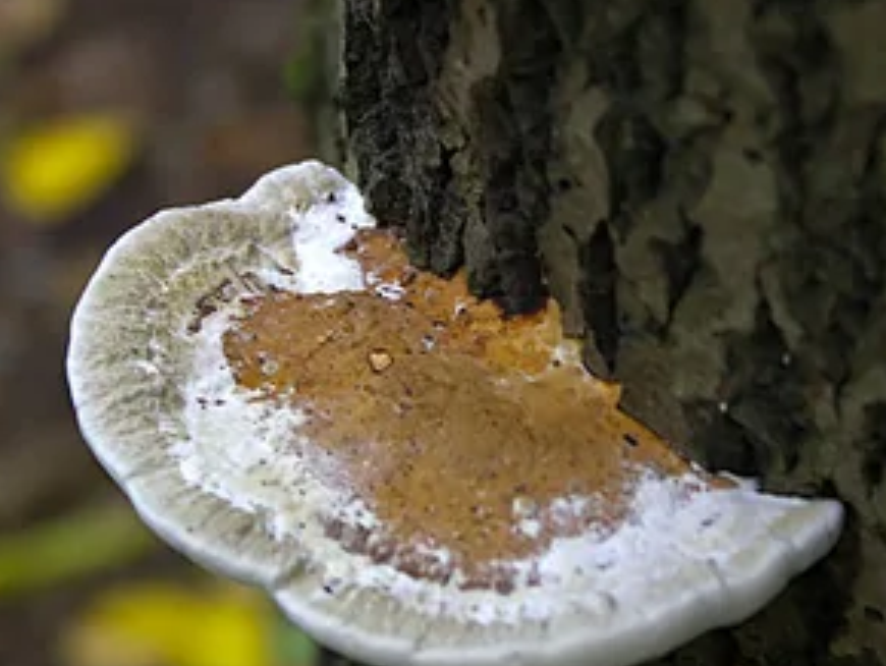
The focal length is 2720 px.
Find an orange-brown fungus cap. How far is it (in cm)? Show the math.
Location: (404, 450)
Opposite edges: (80, 297), (746, 615)
Size in pixels = √((746 − 80)² + (615 − 297)²) = 738 px
Physical size ≈ 11.5 cm
Depth = focal length × physical size / size in pixels = 2720 × 11.5 / 738 = 42.4 cm
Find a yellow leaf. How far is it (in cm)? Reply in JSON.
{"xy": [29, 560], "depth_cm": 80.9}
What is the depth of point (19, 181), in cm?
90.7
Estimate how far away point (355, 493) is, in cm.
42.3
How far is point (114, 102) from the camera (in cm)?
93.3
